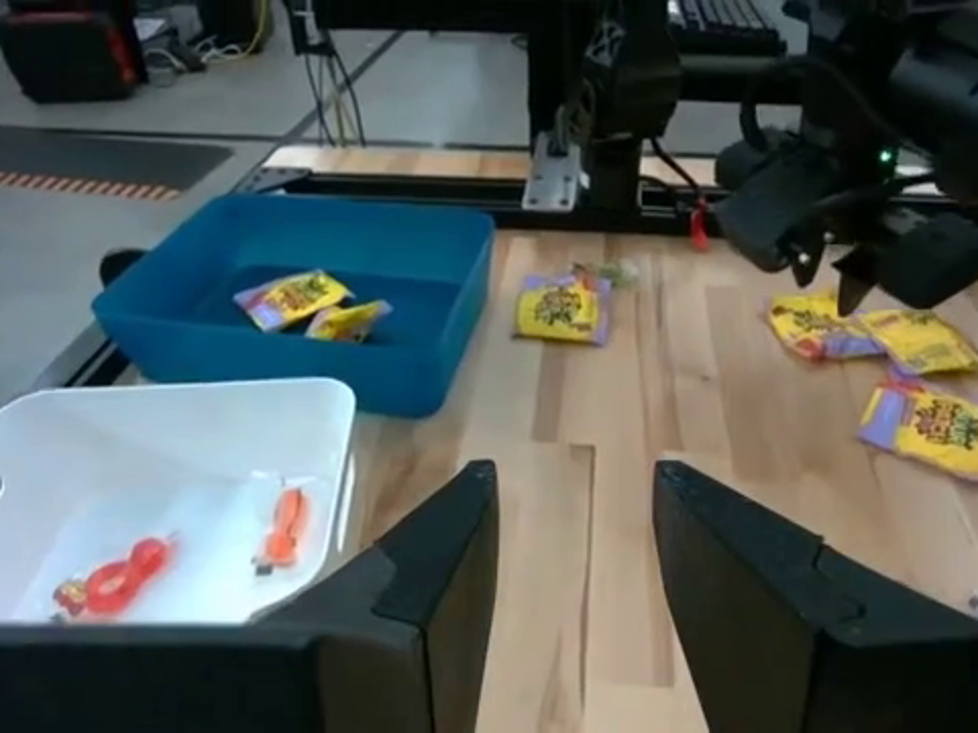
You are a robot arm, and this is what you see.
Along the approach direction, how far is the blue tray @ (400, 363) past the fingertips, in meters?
0.301
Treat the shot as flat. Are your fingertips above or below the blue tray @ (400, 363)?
below
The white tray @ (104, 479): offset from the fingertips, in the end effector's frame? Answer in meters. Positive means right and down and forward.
-0.260, 0.140, 0.252
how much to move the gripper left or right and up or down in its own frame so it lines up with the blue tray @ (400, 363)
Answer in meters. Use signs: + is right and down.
-0.086, 0.083
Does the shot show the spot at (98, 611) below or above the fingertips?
below
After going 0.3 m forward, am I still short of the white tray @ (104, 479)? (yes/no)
no
